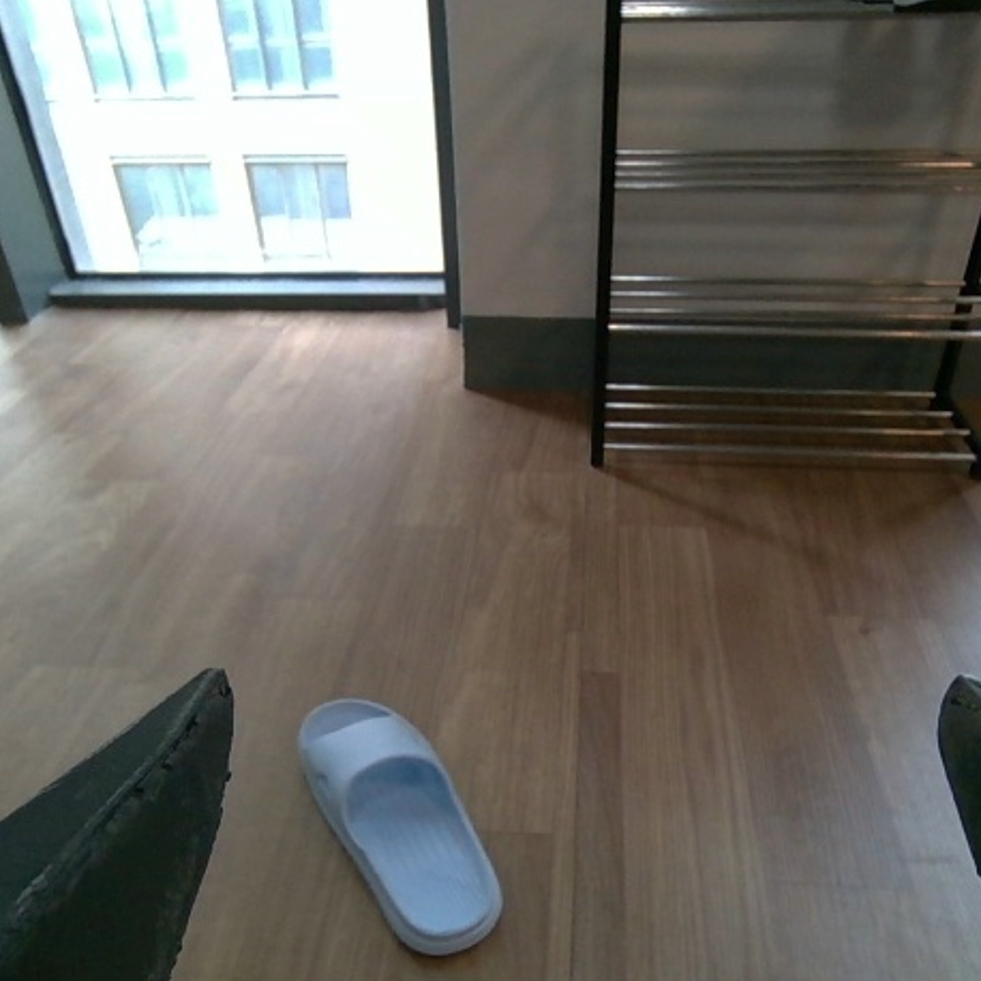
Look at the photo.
The estimated width of the pale blue slide is 9.1 cm.
Along the camera's viewing axis, the black metal-framed shoe rack is 121.7 cm out.
